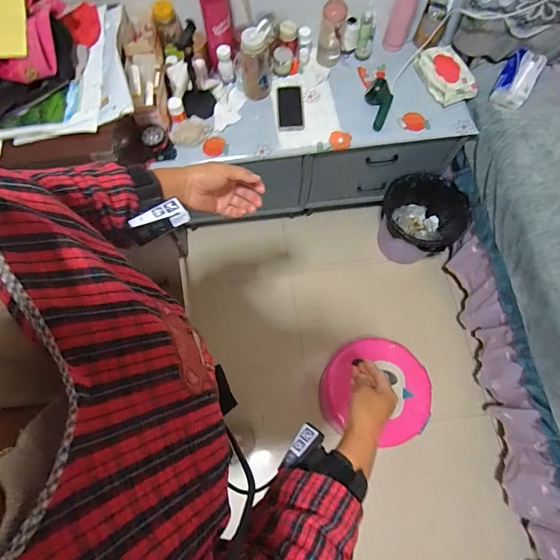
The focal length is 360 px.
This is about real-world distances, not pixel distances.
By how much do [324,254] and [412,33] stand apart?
80.0cm

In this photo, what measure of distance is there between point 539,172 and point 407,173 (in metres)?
0.381

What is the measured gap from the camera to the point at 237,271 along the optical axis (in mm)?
1494

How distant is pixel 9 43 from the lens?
817mm

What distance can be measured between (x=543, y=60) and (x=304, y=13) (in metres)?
0.707

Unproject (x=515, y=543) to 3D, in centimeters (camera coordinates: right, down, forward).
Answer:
(74.7, 84.1, 119.0)

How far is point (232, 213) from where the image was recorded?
1.760 feet

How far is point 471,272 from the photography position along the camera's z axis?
133.6 cm

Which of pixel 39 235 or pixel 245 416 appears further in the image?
pixel 245 416

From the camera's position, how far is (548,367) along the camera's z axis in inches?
37.68

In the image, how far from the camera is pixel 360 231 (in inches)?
60.48

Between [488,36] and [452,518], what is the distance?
1.533m

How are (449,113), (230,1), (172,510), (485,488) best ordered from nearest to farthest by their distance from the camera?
(172,510)
(230,1)
(449,113)
(485,488)

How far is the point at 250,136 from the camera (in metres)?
1.113

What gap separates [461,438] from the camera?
51.52 inches

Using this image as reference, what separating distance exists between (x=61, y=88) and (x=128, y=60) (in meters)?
0.229

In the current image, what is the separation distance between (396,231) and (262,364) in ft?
2.257

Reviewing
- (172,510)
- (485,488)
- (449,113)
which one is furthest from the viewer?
(485,488)

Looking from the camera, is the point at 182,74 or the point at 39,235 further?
the point at 182,74

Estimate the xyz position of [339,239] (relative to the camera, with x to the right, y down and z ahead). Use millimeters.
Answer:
(247, -171, 1535)

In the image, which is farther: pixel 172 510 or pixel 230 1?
pixel 230 1

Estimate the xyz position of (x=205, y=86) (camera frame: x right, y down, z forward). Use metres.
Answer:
(-0.234, -0.603, 1.119)

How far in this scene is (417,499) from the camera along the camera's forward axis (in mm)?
1344
